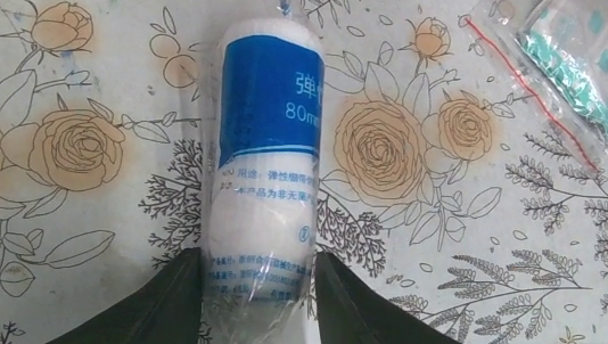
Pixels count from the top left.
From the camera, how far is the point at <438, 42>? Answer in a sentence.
From the lens, the point at <438, 42> is about 21.0 cm away.
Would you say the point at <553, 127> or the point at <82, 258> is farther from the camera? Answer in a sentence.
Comparing the point at <553, 127> with the point at <82, 258>, the object at greater depth is the point at <553, 127>.
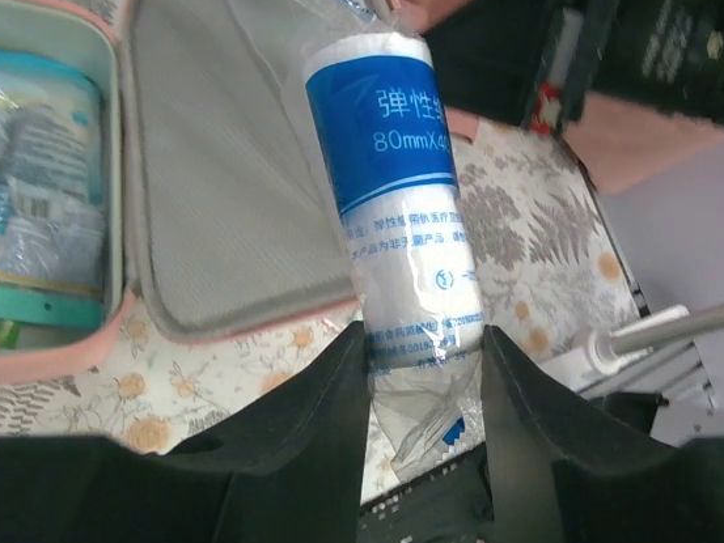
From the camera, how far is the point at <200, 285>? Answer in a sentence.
From the lens, the point at <200, 285> is about 34.9 cm away.
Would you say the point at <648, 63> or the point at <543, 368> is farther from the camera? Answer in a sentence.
Comparing the point at <648, 63> with the point at <543, 368>, the object at greater depth is the point at <543, 368>.
